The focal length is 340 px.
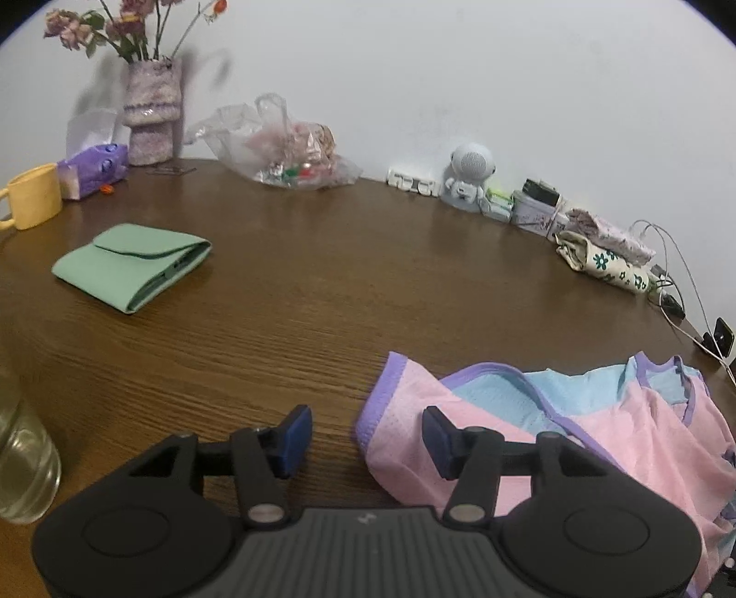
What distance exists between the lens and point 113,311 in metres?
0.217

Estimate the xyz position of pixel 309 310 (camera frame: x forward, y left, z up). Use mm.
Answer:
(267, 47, 18)

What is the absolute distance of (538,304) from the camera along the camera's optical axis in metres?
0.361

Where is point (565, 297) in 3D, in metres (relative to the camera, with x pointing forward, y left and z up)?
(0.397, -0.259, 0.047)

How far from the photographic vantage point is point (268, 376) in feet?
0.677

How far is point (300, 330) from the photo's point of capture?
9.69 inches

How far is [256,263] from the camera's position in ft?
1.011

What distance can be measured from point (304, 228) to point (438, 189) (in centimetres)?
35.3

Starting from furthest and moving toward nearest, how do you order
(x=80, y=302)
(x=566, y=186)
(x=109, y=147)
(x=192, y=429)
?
1. (x=566, y=186)
2. (x=109, y=147)
3. (x=80, y=302)
4. (x=192, y=429)

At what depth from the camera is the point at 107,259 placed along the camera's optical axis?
0.784 feet

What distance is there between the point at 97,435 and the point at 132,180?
54.2 centimetres

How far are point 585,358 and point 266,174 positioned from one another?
1.687 feet

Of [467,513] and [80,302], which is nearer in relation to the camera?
[467,513]

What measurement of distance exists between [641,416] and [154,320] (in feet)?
1.359

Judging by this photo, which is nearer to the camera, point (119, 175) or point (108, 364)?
point (108, 364)

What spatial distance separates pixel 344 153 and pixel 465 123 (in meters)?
0.254

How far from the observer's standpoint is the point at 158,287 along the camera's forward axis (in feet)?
0.799

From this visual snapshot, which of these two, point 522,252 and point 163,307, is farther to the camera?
point 522,252

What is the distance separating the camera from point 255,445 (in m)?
0.090

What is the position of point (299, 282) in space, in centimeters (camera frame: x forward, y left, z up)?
(29.6, 6.1, 4.4)

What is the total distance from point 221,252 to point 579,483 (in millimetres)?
339

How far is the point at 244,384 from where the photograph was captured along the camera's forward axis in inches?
7.78

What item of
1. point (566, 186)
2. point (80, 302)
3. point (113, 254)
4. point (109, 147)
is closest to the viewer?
point (80, 302)
